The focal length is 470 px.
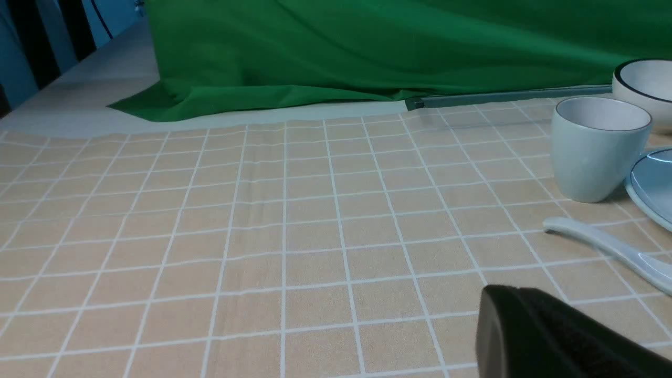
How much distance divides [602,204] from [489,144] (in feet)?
0.445

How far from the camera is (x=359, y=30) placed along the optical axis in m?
0.593

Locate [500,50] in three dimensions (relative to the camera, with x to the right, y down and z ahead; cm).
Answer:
(20.8, -18.6, 61.0)

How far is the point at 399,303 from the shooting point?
0.327 m

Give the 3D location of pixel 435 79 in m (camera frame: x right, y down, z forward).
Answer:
(0.129, -0.153, 0.628)

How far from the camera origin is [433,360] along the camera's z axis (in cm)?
28.6

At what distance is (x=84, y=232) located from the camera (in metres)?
0.414

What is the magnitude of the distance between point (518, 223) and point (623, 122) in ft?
0.418

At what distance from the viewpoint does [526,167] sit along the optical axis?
46.8cm

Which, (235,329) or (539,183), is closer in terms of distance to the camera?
(235,329)

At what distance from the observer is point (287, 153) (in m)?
0.516

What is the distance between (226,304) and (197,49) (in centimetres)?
38.5

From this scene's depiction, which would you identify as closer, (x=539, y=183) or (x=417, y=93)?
(x=539, y=183)

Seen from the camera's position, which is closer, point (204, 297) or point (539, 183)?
point (204, 297)

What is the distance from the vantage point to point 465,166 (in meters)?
0.476

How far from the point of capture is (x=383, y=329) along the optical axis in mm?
308

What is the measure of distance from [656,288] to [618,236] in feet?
0.190

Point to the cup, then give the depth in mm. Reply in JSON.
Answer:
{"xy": [598, 149], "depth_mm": 373}
